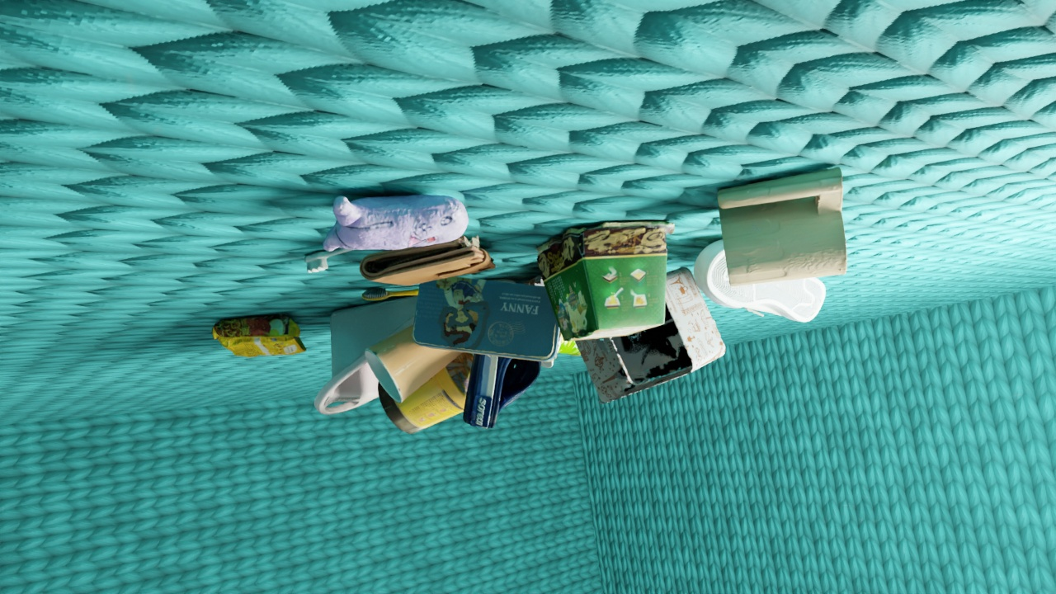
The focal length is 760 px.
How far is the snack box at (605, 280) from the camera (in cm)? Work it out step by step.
Edges: (537, 266), (666, 266)
Real size parallel to the image plane ≈ 13.4 cm
Size in pixels = 666 - 537 = 129 px
Distance = focal length * real size / size in pixels = 760 * 13.4 / 129 = 78.9 cm
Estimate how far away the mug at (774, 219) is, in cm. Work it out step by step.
Edges: (722, 235), (843, 221)
Real size parallel to the image plane ≈ 11.1 cm
Size in pixels = sqrt((843 - 722)^2 + (235 - 221)^2) = 122 px
Distance = focal length * real size / size in pixels = 760 * 11.1 / 122 = 69.1 cm
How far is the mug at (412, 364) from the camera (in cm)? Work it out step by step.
Edges: (397, 401), (458, 351)
Real size parallel to the image plane ≈ 9.9 cm
Size in pixels = sqrt((458 - 397)^2 + (401 - 351)^2) = 79 px
Distance = focal length * real size / size in pixels = 760 * 9.9 / 79 = 95.2 cm
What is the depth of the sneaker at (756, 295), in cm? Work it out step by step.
Edges: (695, 262), (819, 311)
Real size parallel to the image plane ≈ 16.9 cm
Size in pixels = sqrt((819 - 695)^2 + (311 - 262)^2) = 133 px
Distance = focal length * real size / size in pixels = 760 * 16.9 / 133 = 96.6 cm
